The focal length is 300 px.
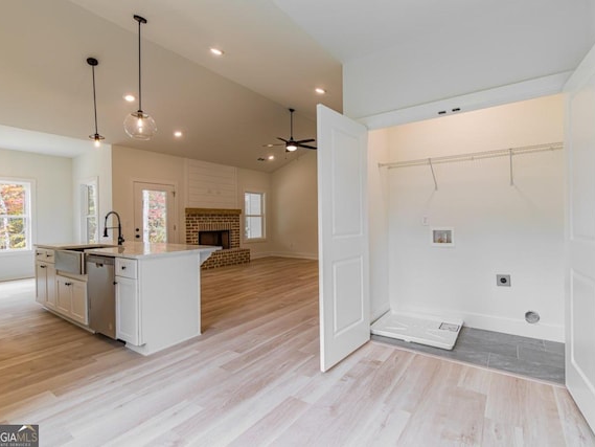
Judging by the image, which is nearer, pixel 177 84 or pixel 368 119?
pixel 368 119

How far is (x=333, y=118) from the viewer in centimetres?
238

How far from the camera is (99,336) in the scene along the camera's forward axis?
3.18 m

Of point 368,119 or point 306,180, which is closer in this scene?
point 368,119

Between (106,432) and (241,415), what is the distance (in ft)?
2.42

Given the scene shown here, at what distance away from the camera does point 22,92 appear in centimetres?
423

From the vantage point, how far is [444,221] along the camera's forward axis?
130 inches

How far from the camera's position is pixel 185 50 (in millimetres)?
3690

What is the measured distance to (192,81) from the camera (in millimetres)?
4669

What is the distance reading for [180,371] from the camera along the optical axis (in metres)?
2.41

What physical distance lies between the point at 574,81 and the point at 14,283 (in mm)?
8745

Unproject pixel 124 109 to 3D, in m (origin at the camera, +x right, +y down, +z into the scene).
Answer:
(-2.83, -1.87, 5.00)

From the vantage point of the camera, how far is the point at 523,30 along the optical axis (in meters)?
2.08

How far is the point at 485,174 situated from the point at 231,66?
328cm

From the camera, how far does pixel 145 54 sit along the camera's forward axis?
3910 mm

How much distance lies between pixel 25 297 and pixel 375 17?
6.20 meters

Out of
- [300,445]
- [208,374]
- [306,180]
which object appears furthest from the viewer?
[306,180]

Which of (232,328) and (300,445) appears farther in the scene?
(232,328)

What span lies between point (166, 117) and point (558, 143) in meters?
5.68

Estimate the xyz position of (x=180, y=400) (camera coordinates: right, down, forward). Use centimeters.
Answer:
(-77, 117, 201)

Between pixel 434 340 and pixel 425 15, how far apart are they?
275cm

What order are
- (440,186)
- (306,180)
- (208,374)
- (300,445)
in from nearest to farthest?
(300,445) → (208,374) → (440,186) → (306,180)

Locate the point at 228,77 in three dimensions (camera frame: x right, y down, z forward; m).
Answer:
(-1.00, -2.13, 4.40)
